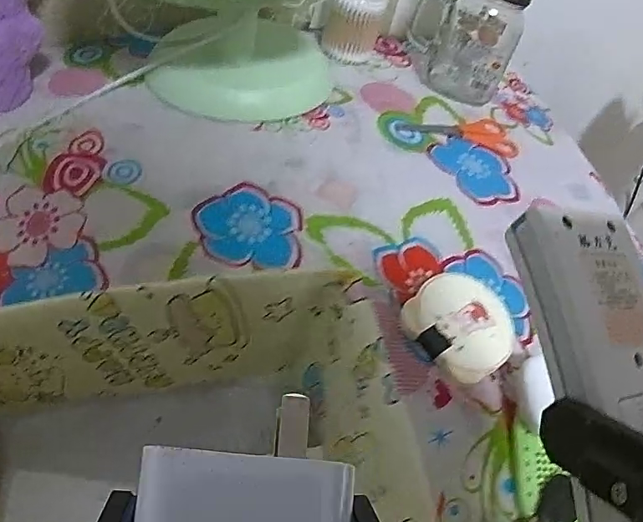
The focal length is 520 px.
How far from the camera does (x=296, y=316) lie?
0.224 meters

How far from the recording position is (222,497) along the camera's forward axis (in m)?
0.092

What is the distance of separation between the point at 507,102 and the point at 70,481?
21.94 inches

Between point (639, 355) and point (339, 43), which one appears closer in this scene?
point (639, 355)

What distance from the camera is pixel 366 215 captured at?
1.241ft

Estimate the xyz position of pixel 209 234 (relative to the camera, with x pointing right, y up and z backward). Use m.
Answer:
(-0.074, 0.019, -0.337)

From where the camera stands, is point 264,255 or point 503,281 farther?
point 503,281

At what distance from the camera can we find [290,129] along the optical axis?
423 mm

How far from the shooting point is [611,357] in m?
0.126

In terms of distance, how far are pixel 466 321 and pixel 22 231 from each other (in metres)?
0.305

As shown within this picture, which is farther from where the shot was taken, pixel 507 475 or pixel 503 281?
pixel 503 281

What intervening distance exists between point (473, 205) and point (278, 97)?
18.4cm

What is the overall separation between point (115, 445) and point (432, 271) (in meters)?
0.238

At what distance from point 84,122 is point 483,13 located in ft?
1.214

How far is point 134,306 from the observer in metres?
0.191

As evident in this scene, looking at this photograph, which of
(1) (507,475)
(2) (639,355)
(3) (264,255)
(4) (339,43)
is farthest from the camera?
(4) (339,43)

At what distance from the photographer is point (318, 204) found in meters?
0.374

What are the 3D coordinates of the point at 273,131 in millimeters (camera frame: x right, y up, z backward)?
(-36, 108, -417)

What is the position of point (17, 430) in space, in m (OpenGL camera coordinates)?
(-0.157, -0.083, -0.221)

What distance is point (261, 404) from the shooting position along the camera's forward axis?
0.861 feet

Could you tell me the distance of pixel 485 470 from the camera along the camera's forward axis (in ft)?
0.908

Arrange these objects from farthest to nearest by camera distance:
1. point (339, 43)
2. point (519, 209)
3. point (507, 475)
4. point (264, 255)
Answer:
point (339, 43) → point (519, 209) → point (264, 255) → point (507, 475)

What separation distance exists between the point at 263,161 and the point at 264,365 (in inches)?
7.63
